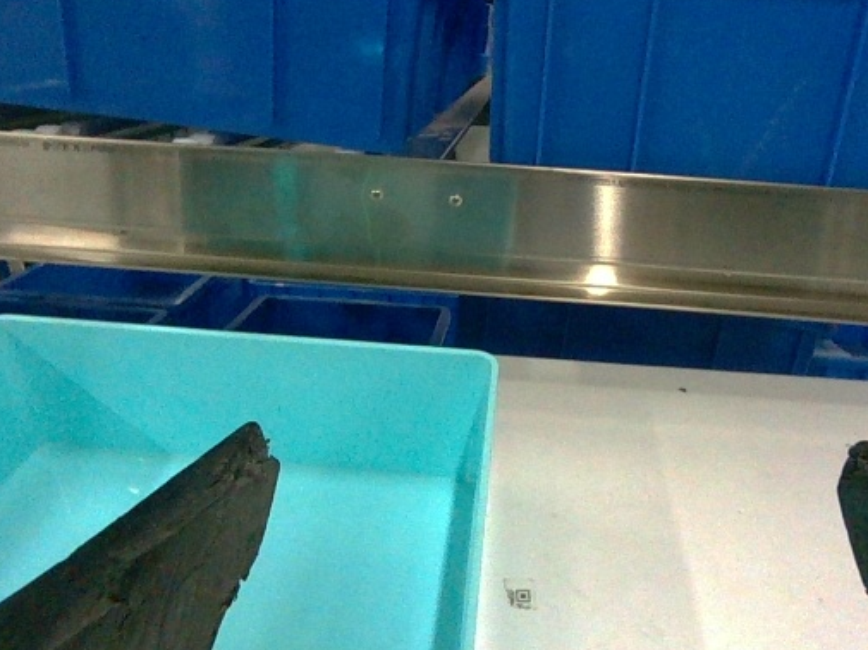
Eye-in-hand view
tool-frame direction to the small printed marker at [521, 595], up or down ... down
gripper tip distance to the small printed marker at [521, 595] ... 31.9 centimeters
